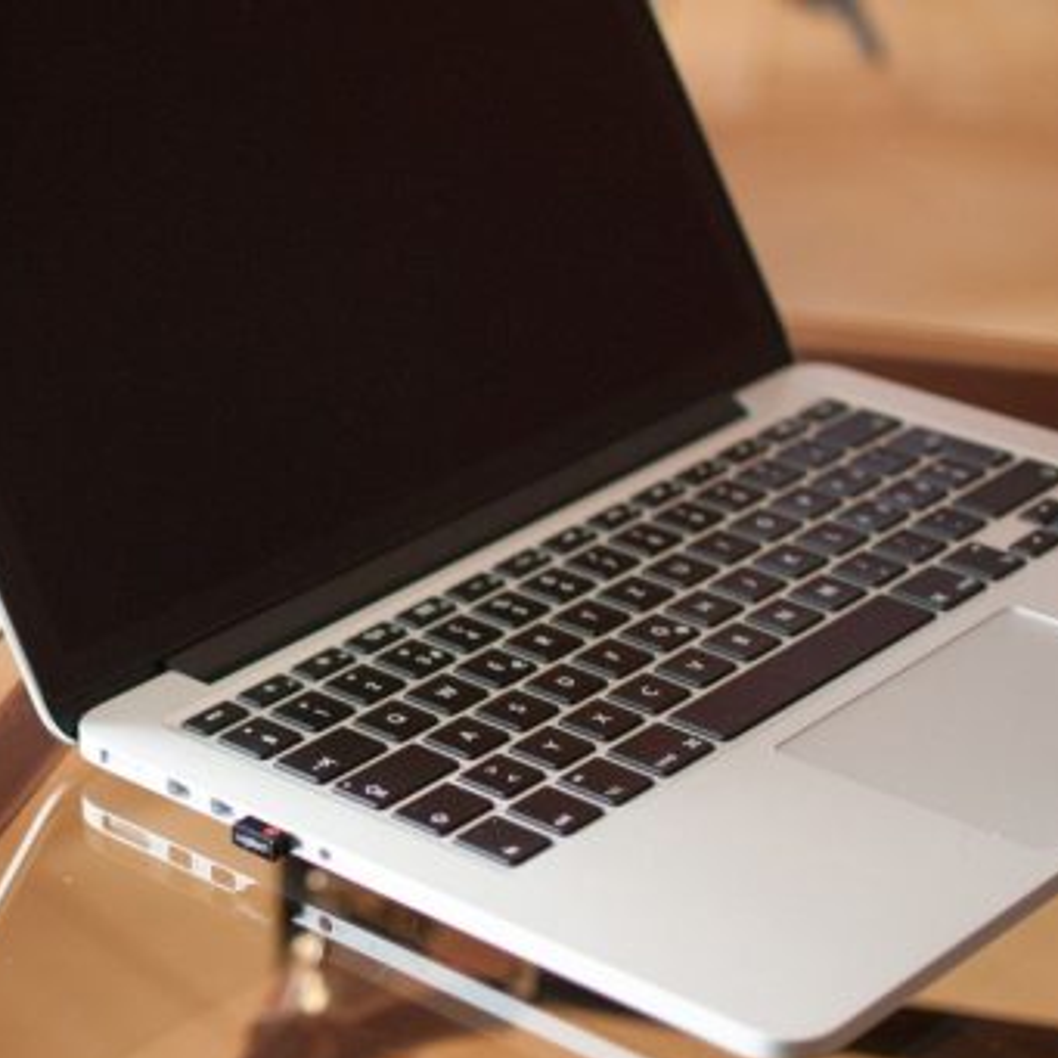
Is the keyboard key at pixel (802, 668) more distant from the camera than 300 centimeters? no
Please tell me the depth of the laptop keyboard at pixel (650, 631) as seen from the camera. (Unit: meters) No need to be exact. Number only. 1.24
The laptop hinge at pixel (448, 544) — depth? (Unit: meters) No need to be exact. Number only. 1.28
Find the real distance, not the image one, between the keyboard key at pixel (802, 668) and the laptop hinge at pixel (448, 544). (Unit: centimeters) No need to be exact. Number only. 11
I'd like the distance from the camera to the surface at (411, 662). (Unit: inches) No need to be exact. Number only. 48
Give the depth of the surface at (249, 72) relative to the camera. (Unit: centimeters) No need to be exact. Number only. 127
